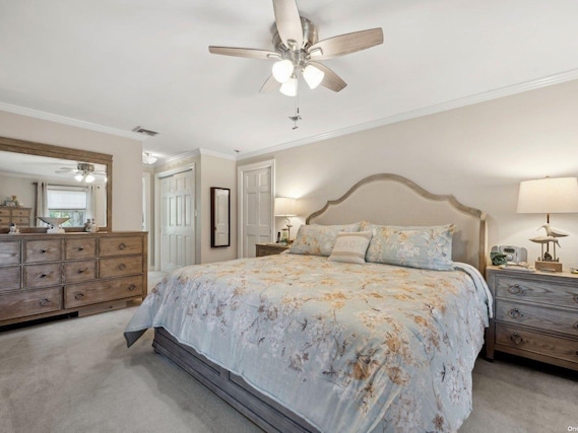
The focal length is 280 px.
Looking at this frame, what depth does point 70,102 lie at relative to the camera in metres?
2.95

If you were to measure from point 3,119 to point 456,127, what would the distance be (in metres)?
4.93

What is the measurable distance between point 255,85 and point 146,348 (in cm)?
258

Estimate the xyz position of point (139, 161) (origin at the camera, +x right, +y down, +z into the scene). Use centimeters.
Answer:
(-225, -82, 415)

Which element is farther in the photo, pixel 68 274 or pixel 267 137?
pixel 267 137

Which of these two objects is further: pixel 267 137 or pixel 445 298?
pixel 267 137

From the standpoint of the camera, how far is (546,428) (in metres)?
1.56

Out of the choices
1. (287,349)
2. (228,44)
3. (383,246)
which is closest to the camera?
(287,349)

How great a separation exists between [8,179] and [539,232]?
5449 mm

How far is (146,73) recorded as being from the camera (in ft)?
7.75

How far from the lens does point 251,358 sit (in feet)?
4.87

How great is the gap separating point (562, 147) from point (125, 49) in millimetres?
3635

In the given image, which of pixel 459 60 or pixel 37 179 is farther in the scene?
pixel 37 179

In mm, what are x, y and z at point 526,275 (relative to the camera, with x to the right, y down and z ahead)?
(1865, 463, 2206)

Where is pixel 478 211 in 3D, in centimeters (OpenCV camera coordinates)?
(185, -5, 274)

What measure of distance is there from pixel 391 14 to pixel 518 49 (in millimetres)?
1108

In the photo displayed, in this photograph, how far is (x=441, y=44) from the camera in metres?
1.99

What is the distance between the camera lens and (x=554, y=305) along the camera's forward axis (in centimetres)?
210

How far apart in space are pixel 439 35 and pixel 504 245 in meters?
1.95

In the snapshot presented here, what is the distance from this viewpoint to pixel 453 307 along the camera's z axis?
1555 millimetres

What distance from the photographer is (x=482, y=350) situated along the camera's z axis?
2408 mm

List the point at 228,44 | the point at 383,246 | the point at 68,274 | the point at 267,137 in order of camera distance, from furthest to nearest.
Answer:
the point at 267,137 > the point at 68,274 > the point at 383,246 > the point at 228,44

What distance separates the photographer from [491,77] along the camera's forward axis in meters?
2.45
